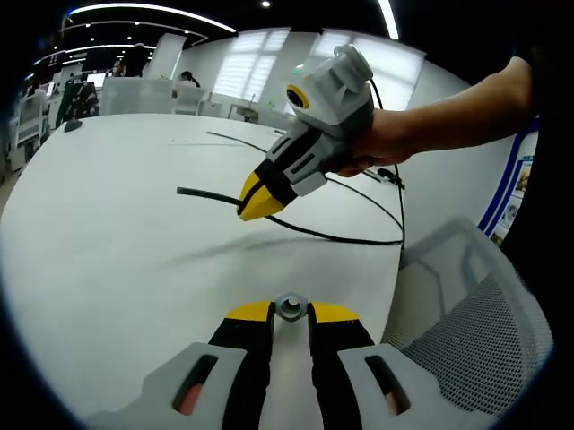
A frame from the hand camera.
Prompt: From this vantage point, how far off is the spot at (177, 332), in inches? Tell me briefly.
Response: The spot at (177, 332) sits 4.1 in from the camera.

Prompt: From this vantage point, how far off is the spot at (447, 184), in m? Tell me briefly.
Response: The spot at (447, 184) is at a depth of 1.758 m.

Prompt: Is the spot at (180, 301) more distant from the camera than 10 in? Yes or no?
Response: no

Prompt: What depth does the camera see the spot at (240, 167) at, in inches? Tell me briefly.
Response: Seen from the camera, the spot at (240, 167) lies at a depth of 17.2 in.

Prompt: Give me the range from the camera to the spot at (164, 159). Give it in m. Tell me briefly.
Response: From the lens, the spot at (164, 159) is about 0.328 m away.

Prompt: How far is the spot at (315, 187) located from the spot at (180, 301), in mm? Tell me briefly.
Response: A string stretched from the spot at (315, 187) to the spot at (180, 301) would measure 162 mm.

